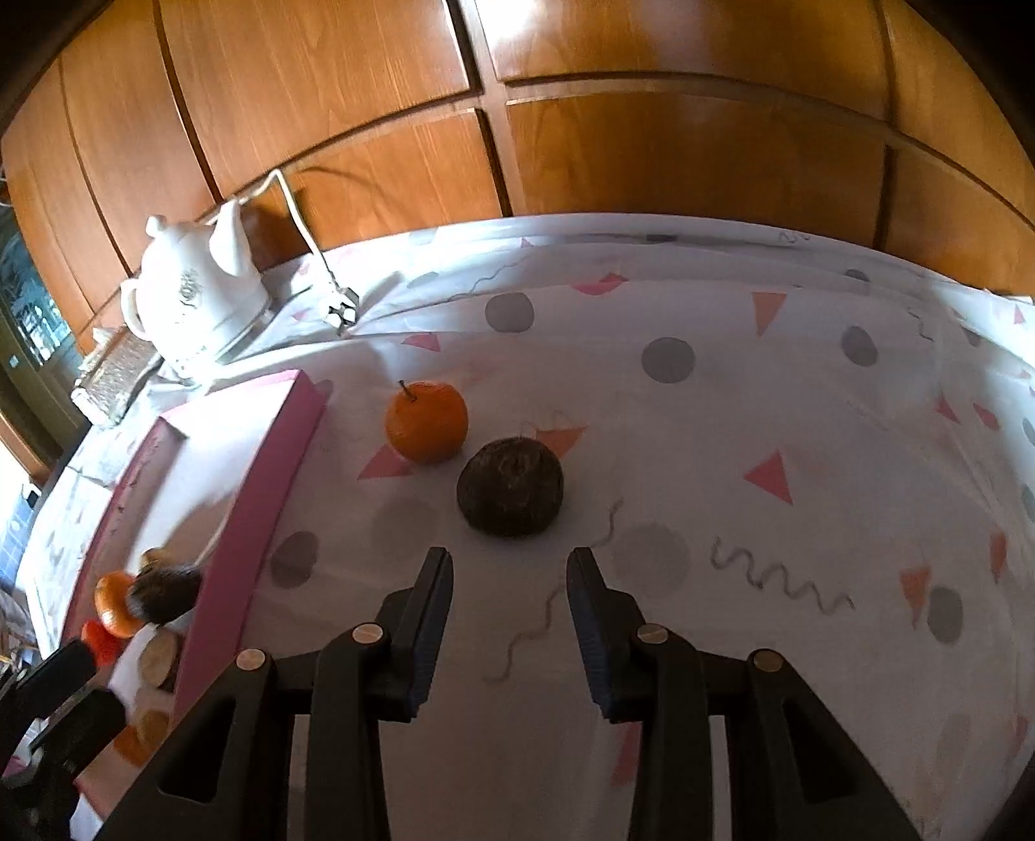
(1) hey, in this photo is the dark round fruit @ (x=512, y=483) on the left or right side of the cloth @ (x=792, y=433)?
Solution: Left
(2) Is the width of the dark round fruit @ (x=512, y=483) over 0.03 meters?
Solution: Yes
